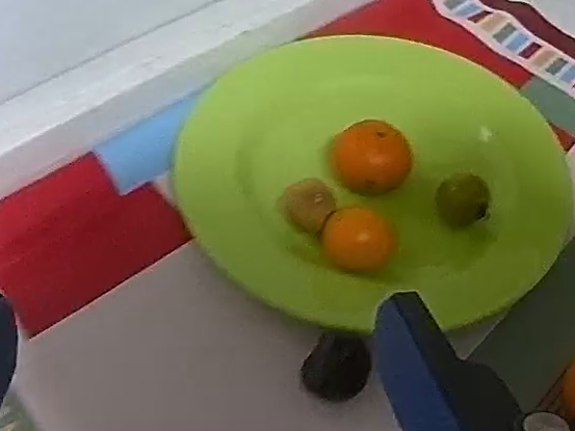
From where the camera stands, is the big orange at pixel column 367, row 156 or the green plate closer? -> The big orange.
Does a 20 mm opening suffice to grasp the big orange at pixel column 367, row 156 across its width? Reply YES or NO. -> NO.
